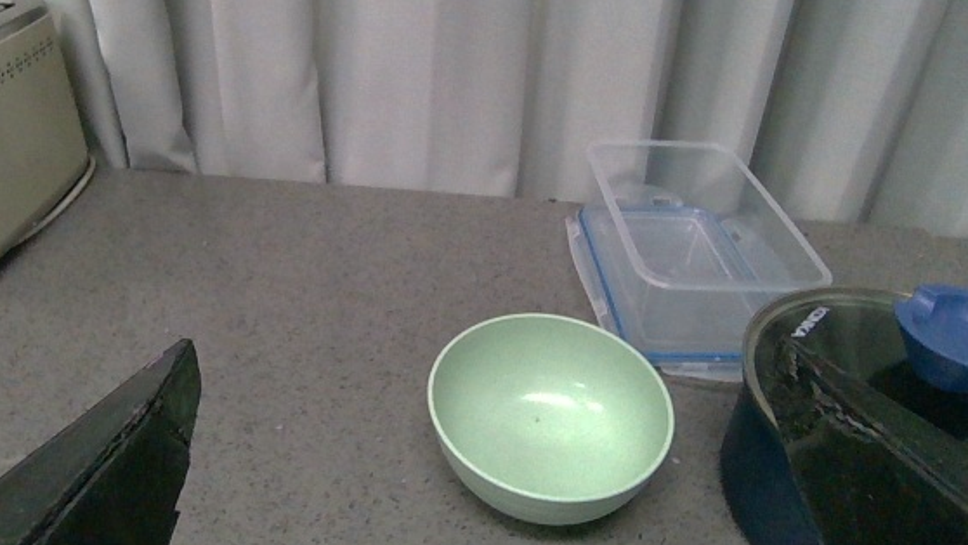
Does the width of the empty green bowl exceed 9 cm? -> Yes.
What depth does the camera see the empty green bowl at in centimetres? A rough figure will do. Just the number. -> 43
